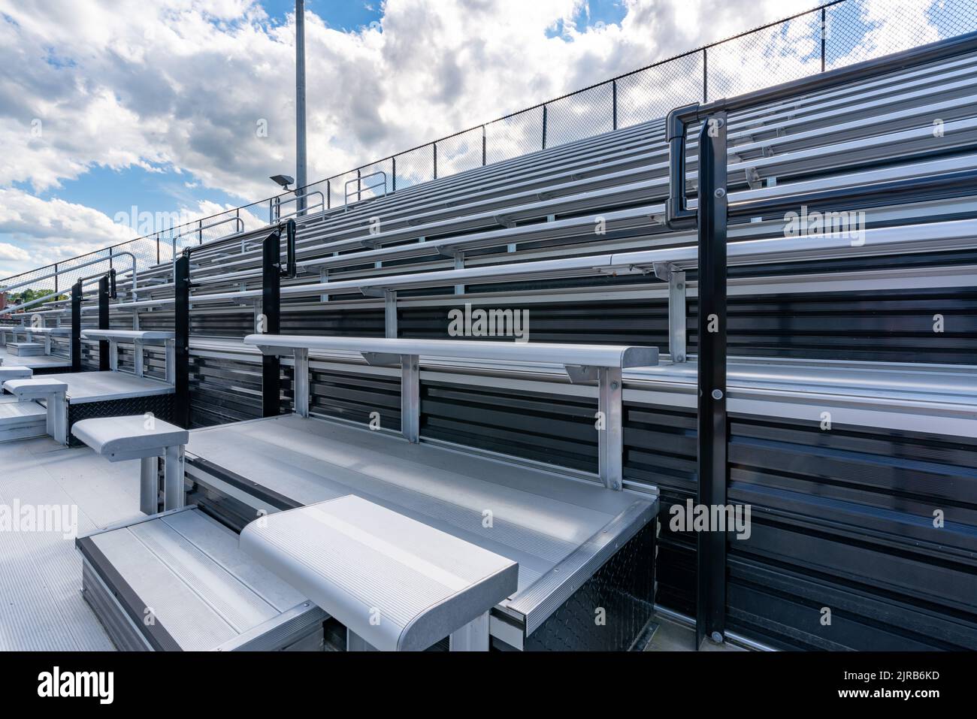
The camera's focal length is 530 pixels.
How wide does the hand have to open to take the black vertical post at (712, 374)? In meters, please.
0.08 meters
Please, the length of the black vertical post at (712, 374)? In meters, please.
1.70 meters
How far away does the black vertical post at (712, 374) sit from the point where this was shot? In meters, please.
1.71 meters
